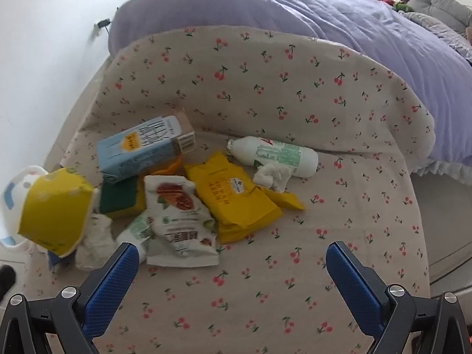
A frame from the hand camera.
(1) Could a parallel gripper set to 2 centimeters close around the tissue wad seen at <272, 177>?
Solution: no
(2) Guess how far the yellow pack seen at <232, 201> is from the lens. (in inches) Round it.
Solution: The yellow pack seen at <232, 201> sits about 10 inches away.
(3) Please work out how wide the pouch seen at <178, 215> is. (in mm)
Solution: Probably around 65 millimeters.
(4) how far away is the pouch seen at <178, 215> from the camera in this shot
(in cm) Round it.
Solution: Roughly 23 centimeters from the viewpoint.
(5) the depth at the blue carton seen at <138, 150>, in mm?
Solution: Approximately 230 millimeters.
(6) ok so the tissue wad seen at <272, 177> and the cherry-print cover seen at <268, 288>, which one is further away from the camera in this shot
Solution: My answer is the tissue wad.
